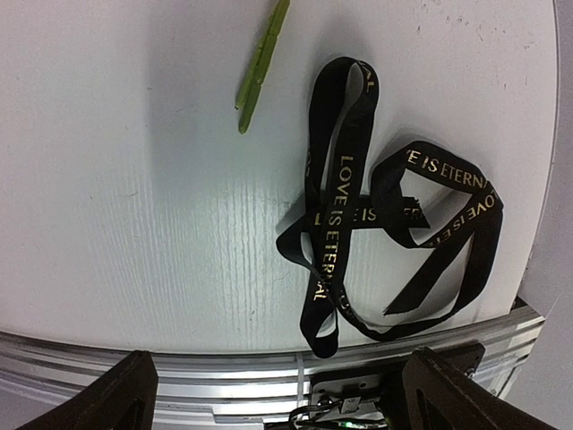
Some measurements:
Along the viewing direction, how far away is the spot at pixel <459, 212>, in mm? 208
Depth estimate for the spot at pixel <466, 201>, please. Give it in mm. 228
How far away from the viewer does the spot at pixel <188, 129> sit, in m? 0.191
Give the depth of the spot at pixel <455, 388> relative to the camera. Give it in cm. 6.9
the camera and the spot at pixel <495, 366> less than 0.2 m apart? no
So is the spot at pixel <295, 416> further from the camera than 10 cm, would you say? yes
